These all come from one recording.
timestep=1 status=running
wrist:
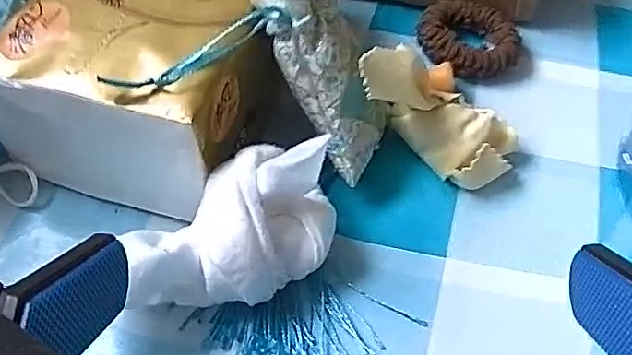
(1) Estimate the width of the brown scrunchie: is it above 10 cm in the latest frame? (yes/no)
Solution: no
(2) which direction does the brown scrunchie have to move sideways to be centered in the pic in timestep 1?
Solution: left
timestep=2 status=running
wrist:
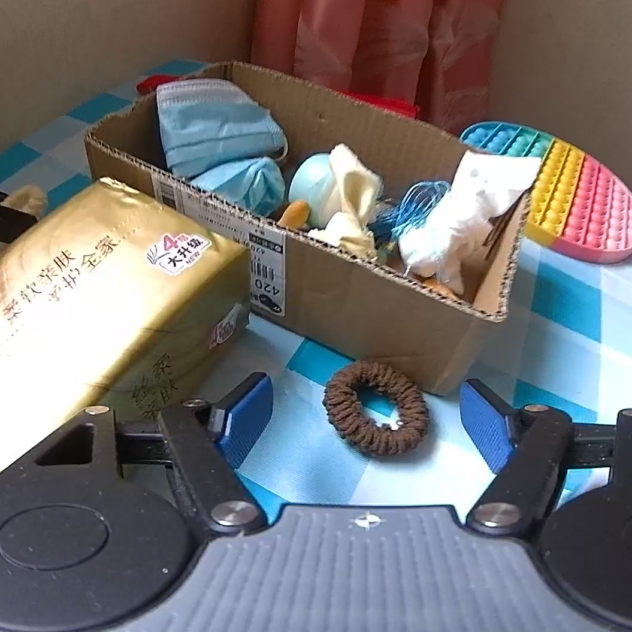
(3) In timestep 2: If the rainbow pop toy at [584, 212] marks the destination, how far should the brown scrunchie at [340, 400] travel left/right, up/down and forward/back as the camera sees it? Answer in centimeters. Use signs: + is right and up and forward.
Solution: 20.0, 11.2, 16.9
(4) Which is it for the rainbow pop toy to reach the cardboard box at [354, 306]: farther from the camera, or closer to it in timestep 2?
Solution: closer
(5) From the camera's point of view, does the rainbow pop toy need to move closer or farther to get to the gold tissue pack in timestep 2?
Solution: closer
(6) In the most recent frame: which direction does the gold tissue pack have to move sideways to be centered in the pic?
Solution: right
